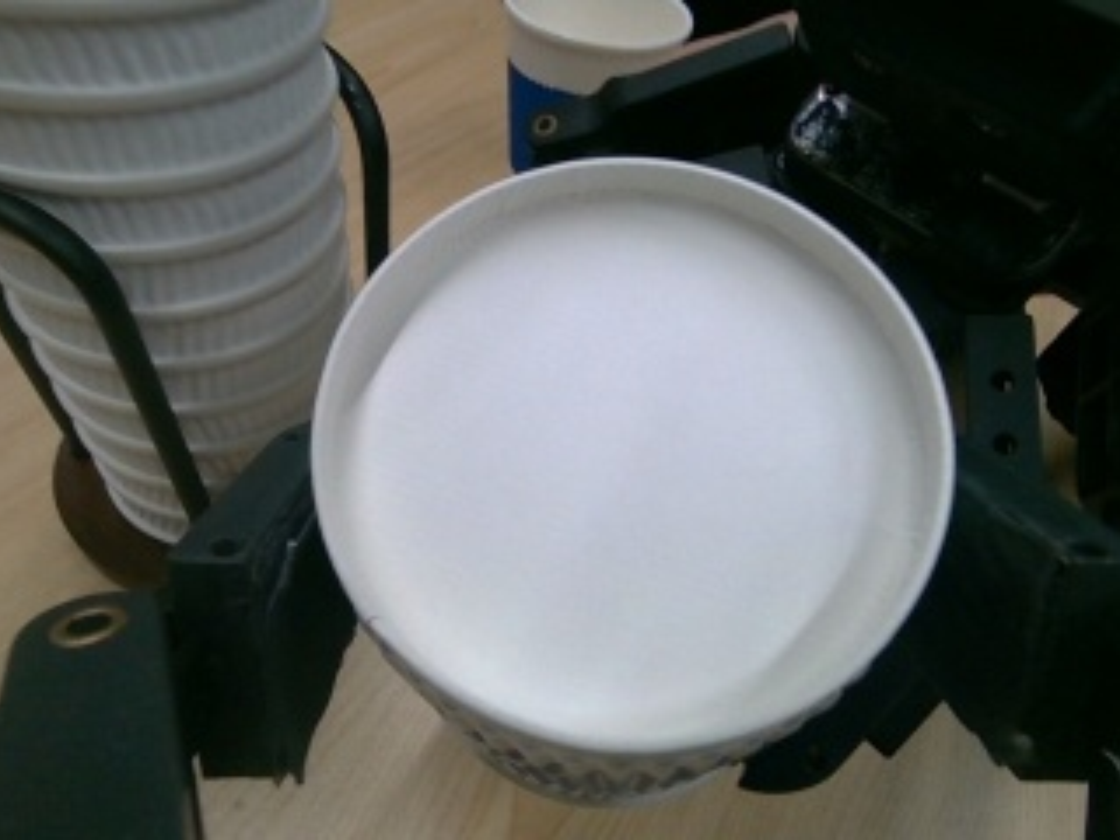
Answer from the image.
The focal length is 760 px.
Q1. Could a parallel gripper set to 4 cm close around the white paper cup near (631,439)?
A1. no

